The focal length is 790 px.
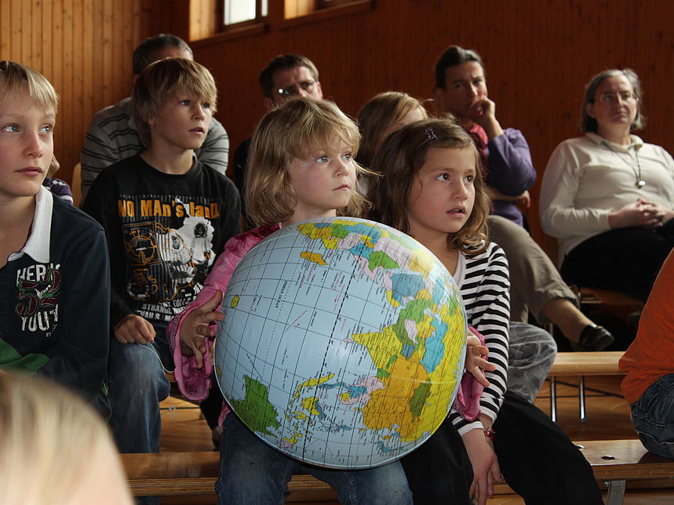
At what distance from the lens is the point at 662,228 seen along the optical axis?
161 inches

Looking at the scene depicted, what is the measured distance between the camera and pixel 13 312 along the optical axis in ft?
6.53

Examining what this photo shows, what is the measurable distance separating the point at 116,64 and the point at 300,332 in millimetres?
9662

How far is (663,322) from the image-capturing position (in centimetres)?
212

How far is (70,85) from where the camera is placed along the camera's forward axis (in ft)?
32.4

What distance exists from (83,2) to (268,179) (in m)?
9.09

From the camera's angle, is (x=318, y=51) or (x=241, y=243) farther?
(x=318, y=51)

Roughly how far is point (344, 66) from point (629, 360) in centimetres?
653

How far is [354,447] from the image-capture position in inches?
55.6

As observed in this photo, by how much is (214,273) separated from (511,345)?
3.63 ft

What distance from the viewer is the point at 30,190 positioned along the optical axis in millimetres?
2027

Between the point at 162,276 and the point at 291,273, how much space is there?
4.37ft

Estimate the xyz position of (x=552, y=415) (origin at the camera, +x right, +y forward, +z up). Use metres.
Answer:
(0.92, 3.36, -0.69)

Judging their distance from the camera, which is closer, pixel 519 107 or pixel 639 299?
pixel 639 299

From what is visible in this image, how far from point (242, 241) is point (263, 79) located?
7.97 ft

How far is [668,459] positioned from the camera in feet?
6.94

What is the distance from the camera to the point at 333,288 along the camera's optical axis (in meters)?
1.37

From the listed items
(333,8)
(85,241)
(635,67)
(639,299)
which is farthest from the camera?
(333,8)

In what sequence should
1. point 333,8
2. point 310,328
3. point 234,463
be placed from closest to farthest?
point 310,328
point 234,463
point 333,8

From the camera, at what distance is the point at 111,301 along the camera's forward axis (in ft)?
7.77

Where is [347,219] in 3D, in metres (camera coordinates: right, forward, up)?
(0.02, 1.52, 0.06)

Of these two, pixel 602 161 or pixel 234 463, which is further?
pixel 602 161

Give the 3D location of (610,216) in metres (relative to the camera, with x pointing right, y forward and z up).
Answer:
(1.42, 4.13, 0.19)
